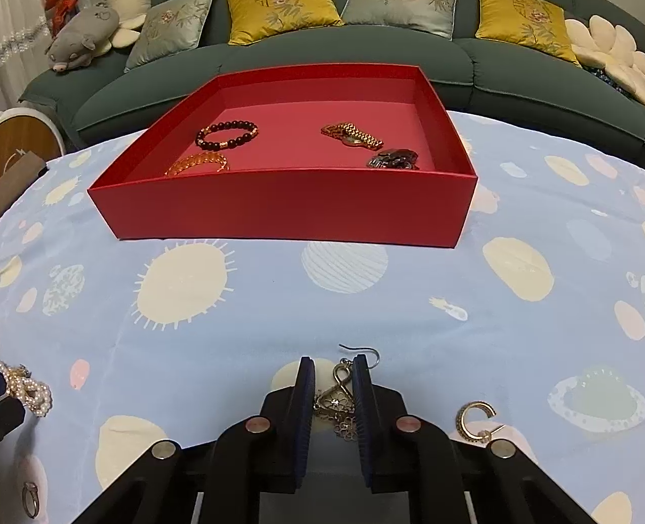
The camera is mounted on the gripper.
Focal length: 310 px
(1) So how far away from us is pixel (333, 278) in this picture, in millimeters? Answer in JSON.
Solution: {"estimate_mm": 160}
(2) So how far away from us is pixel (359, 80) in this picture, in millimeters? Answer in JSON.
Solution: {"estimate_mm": 306}
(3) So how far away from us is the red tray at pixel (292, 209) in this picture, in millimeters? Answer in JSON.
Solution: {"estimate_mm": 163}
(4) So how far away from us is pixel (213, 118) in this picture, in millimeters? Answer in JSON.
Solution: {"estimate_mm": 326}
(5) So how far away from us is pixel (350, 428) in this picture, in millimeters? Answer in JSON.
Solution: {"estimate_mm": 109}
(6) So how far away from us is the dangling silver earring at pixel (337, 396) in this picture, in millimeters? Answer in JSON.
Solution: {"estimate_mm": 118}
